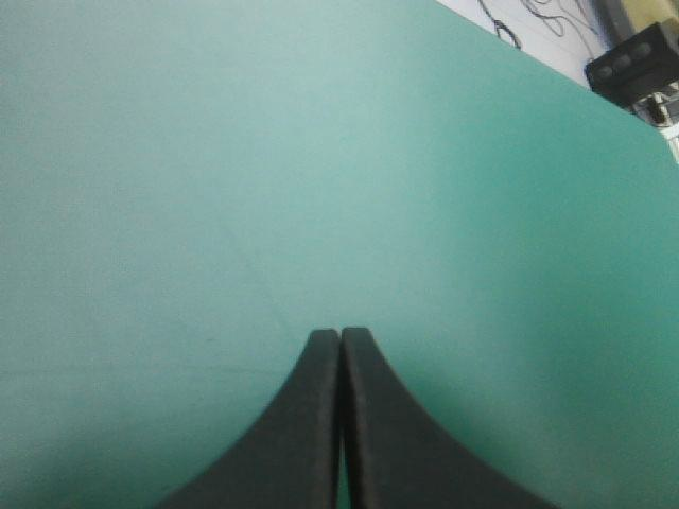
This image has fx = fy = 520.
Q1. What's the length of the vector from the surface at x=293, y=431 to the surface at x=479, y=274 (centimetres)?
A1. approx 29.0 centimeters

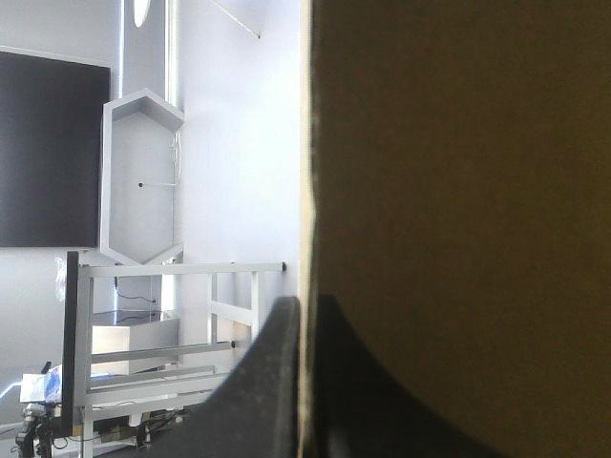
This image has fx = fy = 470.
Q2. What's the length of the vector from the surface at x=55, y=427 to the surface at x=144, y=38 (centimetres)?
A2. approx 407.1 centimeters

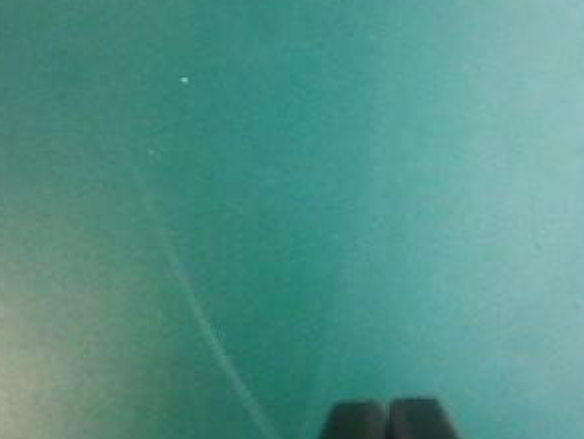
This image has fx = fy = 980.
Q3. What's the length of the vector from the surface at x=287, y=436 to the surface at x=316, y=48 (centimetres)?
A3. approx 8.1 centimeters

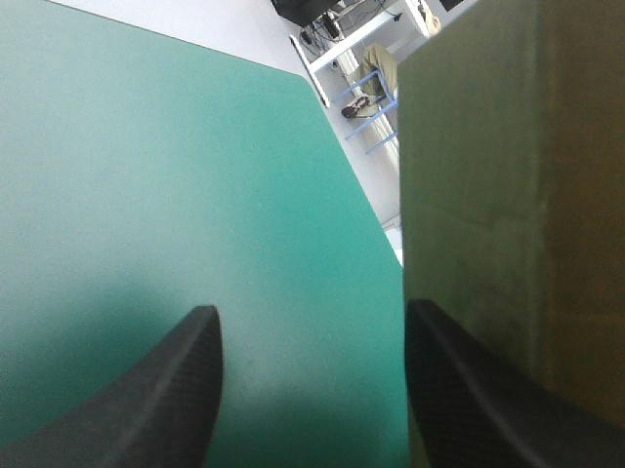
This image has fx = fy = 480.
Q4. What's the length of the vector from the surface at x=253, y=86 to the surface at x=392, y=99 (centimetres)?
A4. approx 276.1 centimeters

